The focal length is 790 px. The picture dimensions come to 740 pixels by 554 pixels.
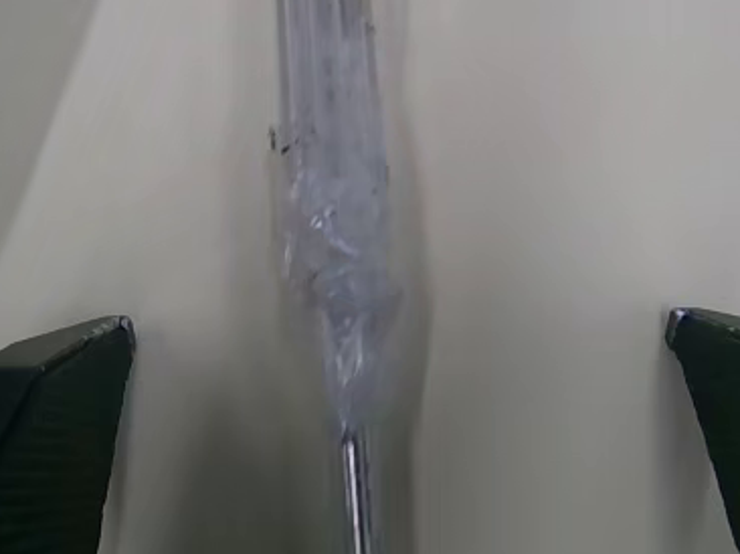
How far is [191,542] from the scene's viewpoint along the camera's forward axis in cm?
9.5

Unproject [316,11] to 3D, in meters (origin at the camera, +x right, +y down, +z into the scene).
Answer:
(-0.008, -0.037, 0.110)

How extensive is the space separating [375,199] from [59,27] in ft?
0.176

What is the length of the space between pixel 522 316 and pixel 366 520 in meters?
0.032

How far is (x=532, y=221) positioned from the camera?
0.106 meters

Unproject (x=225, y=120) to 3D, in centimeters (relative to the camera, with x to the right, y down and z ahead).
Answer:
(-2.0, -2.1, 10.8)

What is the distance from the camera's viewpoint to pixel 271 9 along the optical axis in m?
0.113

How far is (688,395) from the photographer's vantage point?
10.1 cm

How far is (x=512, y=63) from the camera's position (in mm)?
112

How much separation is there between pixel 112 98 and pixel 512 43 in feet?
0.185

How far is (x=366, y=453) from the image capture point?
9.6cm

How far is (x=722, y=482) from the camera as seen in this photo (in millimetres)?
95

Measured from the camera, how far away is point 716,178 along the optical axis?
108mm

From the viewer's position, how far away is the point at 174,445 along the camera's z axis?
0.321 feet

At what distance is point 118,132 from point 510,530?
2.84 inches

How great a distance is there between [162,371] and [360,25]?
54mm

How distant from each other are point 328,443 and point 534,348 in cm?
2.8

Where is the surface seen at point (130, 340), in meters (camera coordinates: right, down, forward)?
(-0.030, 0.008, 0.100)
